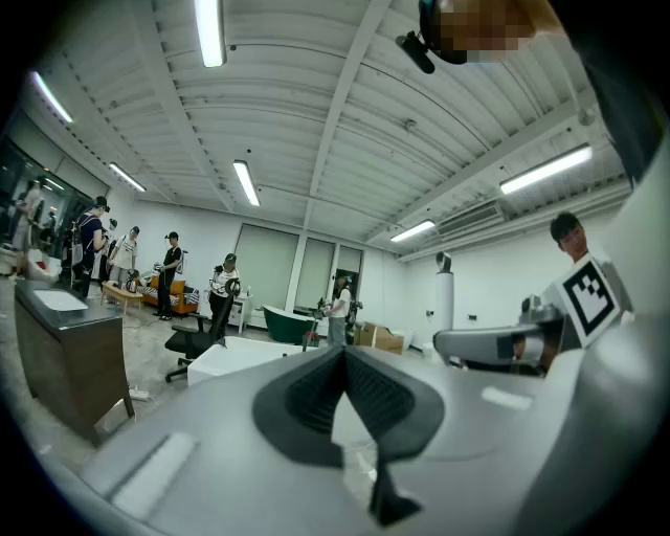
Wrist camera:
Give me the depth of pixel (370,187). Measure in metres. About 2.35 m
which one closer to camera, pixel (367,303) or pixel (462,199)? Pixel (462,199)
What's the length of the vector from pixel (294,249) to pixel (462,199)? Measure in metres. About 3.76 m
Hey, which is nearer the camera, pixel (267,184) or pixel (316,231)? Pixel (267,184)
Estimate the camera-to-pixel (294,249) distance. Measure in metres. About 4.02 m
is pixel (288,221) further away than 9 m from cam No
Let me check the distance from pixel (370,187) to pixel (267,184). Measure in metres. About 1.82 m
